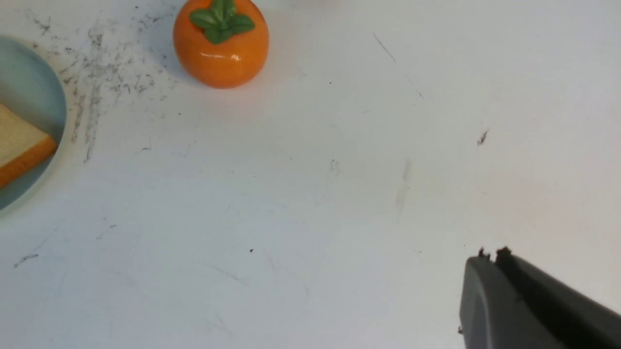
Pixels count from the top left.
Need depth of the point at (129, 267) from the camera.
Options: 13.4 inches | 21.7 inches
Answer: 13.4 inches
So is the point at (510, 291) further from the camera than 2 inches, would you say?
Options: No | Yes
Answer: Yes
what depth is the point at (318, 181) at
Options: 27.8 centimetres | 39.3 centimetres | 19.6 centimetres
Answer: 39.3 centimetres
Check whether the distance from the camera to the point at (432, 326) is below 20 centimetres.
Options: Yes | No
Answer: No
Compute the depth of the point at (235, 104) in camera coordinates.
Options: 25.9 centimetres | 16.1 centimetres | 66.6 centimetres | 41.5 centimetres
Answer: 41.5 centimetres
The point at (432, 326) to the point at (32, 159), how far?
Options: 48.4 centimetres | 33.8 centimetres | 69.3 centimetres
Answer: 33.8 centimetres
